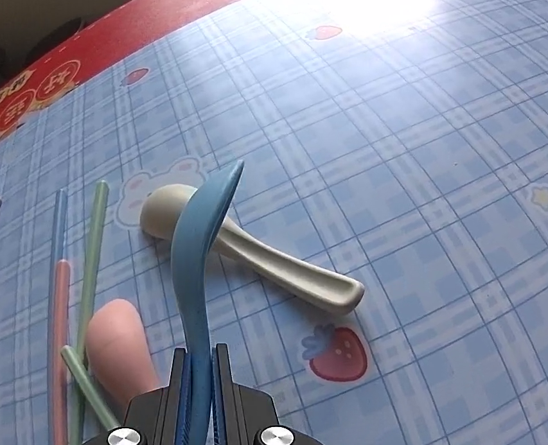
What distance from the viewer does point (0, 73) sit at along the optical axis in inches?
39.99

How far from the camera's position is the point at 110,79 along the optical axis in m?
0.364

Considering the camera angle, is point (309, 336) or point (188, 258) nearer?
point (188, 258)

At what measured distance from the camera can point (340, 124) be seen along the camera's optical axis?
0.234 m

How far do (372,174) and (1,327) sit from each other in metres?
0.260

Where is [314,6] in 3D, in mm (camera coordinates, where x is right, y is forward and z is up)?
(45, 328, 199)

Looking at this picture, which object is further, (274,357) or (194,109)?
(194,109)

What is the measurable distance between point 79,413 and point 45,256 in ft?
0.409

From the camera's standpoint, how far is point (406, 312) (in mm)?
163

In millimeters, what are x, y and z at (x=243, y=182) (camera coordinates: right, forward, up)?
(-17, 230, 23)

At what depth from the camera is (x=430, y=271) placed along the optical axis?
6.69 inches

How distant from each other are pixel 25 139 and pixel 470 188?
0.412 metres

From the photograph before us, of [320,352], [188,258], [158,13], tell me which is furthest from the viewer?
[158,13]

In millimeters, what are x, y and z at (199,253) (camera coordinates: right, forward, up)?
(-22, 117, -9)

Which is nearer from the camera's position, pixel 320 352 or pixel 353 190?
pixel 320 352

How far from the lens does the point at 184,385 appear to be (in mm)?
95

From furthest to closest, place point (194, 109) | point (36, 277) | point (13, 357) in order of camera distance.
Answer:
point (194, 109) → point (36, 277) → point (13, 357)

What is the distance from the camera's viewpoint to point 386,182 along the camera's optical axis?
0.203m

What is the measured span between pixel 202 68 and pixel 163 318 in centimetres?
21.9

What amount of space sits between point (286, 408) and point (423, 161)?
0.142 m

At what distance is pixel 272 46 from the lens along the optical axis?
0.306m

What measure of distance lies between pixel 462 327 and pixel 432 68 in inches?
6.90

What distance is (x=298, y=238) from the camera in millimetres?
199
